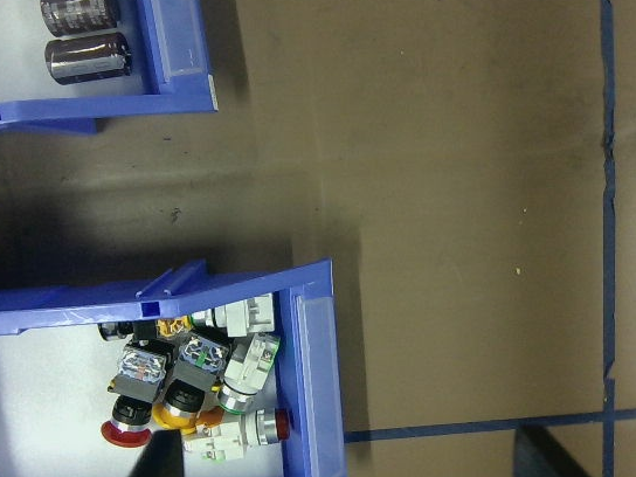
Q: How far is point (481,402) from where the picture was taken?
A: 46.9 cm
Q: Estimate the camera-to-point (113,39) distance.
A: 38.3 cm
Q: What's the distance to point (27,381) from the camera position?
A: 44.0 cm
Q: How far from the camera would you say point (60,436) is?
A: 44.6 cm
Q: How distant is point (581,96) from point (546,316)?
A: 18.1 cm
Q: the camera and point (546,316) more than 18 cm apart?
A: yes
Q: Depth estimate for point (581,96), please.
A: 43.5 cm
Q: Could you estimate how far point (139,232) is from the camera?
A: 44.6 cm
